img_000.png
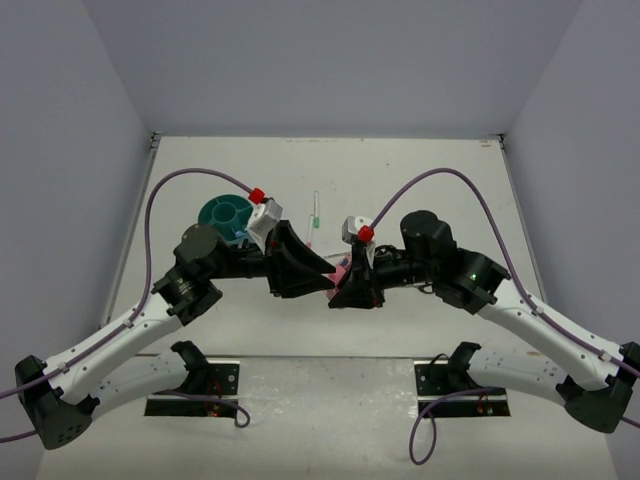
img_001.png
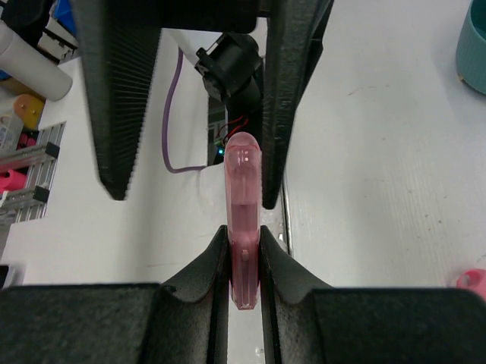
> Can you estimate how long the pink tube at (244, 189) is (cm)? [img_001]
7.4
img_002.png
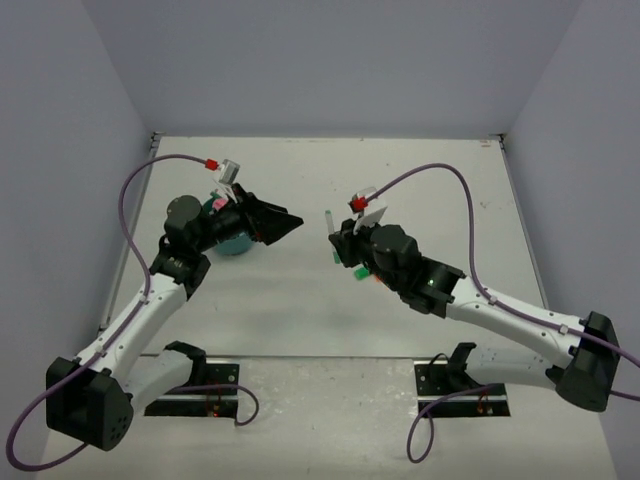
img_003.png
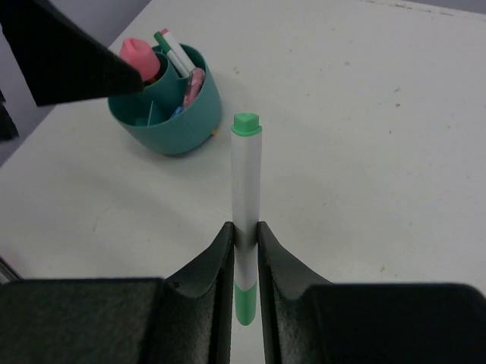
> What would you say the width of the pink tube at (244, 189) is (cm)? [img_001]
1.3
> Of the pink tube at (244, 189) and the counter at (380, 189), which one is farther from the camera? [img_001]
counter
